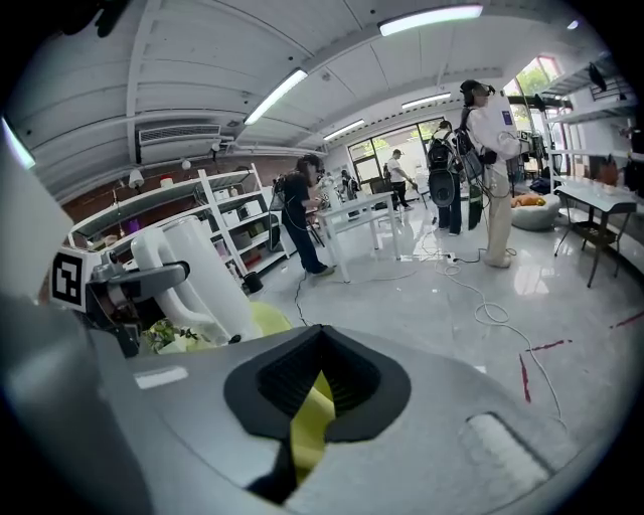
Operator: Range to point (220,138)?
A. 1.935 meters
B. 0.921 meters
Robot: A
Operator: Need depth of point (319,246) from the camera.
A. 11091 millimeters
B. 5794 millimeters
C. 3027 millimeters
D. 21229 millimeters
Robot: C
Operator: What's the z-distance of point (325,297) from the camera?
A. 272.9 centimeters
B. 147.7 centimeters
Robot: B
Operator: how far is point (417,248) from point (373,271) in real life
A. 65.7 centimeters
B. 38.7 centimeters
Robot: A
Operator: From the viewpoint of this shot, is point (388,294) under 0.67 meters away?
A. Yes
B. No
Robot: B
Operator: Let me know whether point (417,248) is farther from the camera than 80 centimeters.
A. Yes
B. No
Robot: A
